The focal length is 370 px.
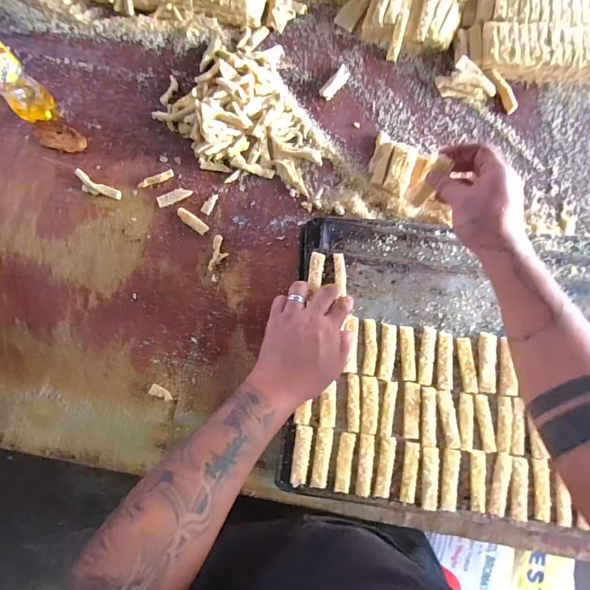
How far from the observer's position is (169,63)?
25.03 inches

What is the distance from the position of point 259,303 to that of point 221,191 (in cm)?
19.2

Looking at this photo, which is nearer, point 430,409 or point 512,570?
point 430,409

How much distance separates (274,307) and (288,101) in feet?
1.204

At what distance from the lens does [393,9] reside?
601mm

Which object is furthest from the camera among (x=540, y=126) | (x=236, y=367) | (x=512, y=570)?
(x=512, y=570)

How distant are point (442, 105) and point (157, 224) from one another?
0.502 meters

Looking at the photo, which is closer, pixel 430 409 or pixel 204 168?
pixel 430 409

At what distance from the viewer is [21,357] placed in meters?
0.551

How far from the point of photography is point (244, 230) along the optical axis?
0.584 metres

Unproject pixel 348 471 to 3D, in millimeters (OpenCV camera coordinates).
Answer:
(69, 227, 479)

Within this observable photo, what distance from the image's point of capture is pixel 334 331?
430mm

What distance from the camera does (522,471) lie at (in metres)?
0.476

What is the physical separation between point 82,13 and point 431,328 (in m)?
0.786

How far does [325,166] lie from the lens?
23.52 inches

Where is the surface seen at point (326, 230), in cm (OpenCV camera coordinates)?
(4.5, -9.3, 53.5)

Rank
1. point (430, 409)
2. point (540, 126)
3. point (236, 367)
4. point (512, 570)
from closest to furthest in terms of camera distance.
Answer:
point (430, 409) → point (236, 367) → point (540, 126) → point (512, 570)

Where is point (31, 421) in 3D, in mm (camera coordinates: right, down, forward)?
(-378, 181, 535)

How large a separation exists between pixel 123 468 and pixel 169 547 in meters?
0.289

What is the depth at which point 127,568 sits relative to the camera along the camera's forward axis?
10.58 inches

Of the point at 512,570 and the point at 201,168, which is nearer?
the point at 201,168

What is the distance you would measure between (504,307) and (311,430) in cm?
27.5

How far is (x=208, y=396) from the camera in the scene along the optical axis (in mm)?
539
